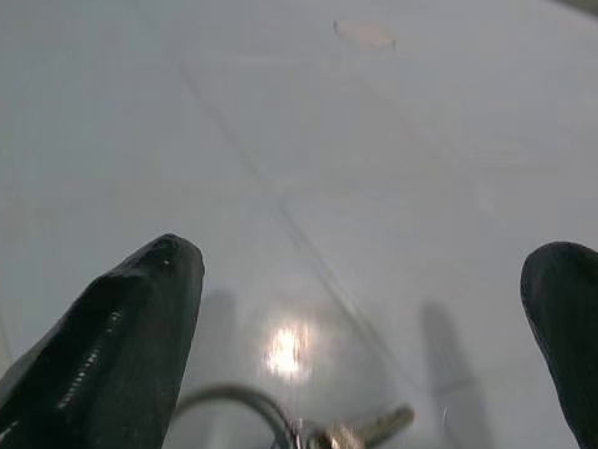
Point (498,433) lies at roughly 16.6 cm from the camera.
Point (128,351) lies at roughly 6.8 cm from the camera.
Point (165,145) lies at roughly 23.2 cm from the camera.
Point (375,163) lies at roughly 26.7 cm from the camera.
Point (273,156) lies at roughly 24.7 cm from the camera.
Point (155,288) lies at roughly 7.9 cm from the camera.
